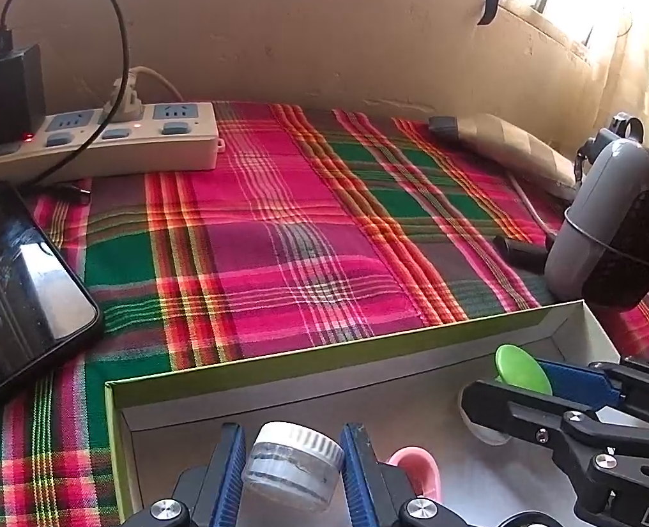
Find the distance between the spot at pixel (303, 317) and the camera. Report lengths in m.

Its depth is about 0.179m.

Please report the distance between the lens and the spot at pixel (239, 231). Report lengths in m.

It's 0.214m away.

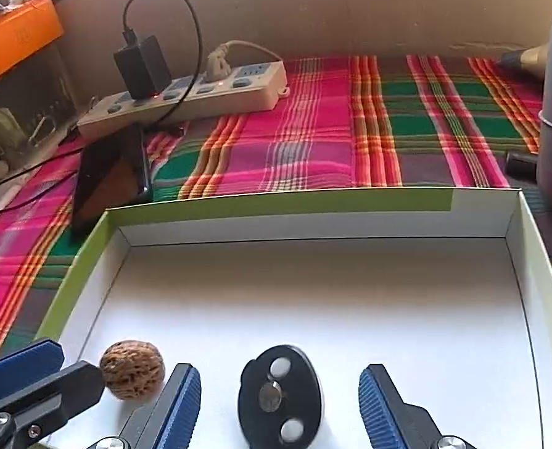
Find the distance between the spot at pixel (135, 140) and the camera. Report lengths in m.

Its depth is about 0.354m.

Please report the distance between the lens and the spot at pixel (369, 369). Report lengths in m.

It's 0.108m away.

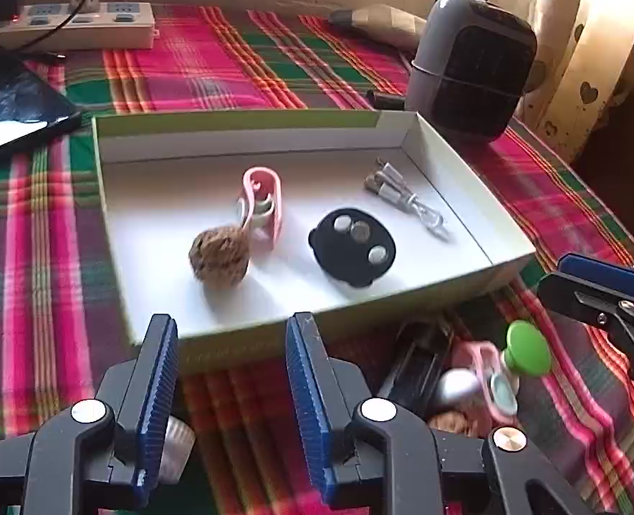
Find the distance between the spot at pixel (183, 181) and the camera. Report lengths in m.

Its depth is about 0.251m.

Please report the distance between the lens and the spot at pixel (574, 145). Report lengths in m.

It's 0.912m away.

